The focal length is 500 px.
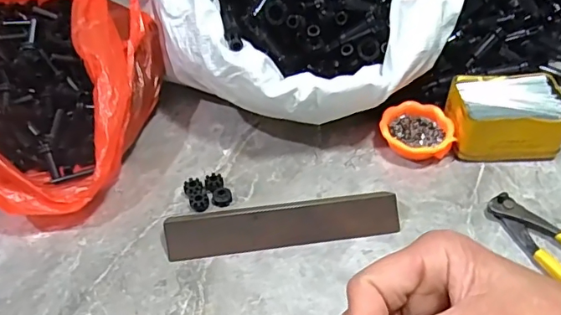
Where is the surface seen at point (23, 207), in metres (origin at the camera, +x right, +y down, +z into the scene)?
(-0.241, 0.047, 0.472)

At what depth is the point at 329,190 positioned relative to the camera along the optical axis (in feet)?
1.712

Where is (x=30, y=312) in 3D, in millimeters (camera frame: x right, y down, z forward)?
(-214, 132, 429)

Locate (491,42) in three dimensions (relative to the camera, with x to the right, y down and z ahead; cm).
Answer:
(26.5, -14.4, 62.8)

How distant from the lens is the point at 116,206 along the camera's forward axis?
0.509m

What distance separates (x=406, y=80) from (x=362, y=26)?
76 millimetres

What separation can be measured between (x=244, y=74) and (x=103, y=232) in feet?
0.673

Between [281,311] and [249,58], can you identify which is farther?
[249,58]

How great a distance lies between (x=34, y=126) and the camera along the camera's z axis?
0.535 meters

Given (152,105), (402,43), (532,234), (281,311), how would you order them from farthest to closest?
(152,105), (402,43), (532,234), (281,311)

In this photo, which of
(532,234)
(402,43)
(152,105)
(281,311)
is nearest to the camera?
(281,311)

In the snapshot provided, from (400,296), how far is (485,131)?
34.9 cm

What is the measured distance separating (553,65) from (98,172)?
1.926 feet

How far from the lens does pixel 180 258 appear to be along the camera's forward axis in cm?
46.2

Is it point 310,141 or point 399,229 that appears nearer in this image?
point 399,229

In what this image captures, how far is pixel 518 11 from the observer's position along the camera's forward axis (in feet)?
2.132

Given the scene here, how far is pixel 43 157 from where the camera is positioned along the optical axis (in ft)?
1.750

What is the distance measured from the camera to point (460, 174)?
1.753 feet

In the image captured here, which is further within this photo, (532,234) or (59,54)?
(59,54)

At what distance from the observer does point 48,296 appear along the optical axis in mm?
439

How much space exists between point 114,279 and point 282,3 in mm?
319

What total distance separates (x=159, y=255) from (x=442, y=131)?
0.328 meters

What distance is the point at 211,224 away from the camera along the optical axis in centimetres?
47.2
